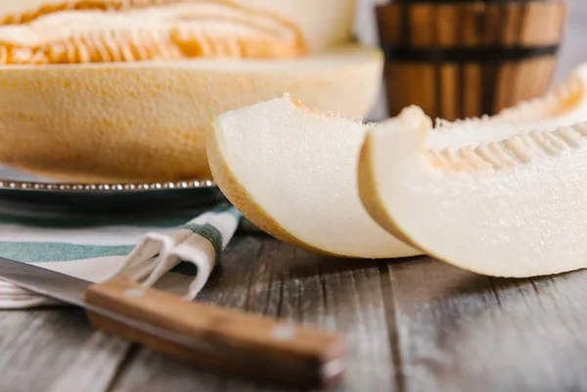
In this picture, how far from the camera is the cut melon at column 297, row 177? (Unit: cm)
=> ~46 cm
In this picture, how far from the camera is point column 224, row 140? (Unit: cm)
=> ~45 cm
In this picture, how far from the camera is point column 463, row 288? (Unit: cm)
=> ~45 cm
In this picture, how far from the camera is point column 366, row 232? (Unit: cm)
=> ~47 cm
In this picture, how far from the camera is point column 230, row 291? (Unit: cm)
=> ~46 cm
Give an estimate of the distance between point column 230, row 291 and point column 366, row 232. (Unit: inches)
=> ~3 in
